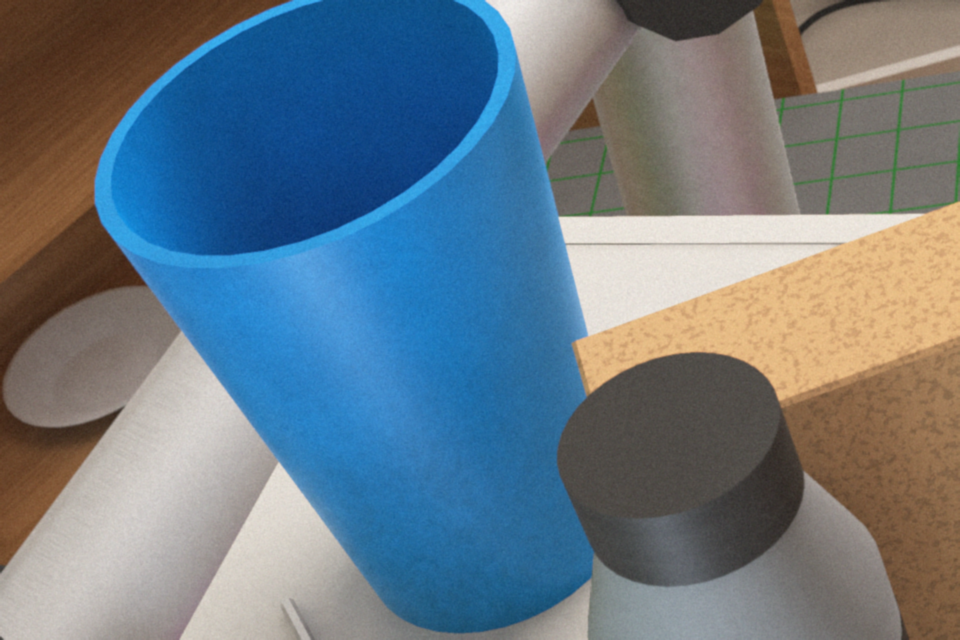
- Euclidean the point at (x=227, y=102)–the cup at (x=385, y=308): 0.069 m
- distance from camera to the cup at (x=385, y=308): 0.393 m
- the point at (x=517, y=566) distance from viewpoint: 0.443 m
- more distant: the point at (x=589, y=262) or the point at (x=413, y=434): the point at (x=589, y=262)
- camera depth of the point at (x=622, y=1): 0.742 m
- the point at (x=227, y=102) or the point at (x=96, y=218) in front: the point at (x=227, y=102)
